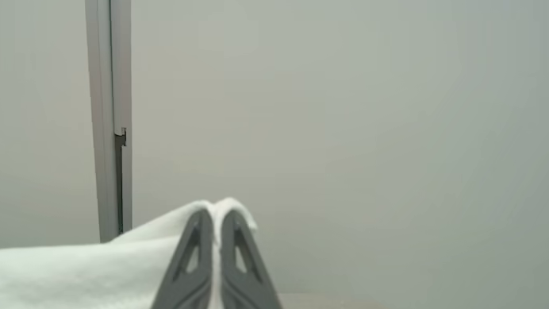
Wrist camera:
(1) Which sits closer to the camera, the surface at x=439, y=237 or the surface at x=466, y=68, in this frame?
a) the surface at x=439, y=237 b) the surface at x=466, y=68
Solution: b
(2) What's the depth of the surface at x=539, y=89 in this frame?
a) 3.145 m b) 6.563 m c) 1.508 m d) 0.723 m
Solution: d
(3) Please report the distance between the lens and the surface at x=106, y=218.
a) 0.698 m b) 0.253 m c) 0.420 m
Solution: a
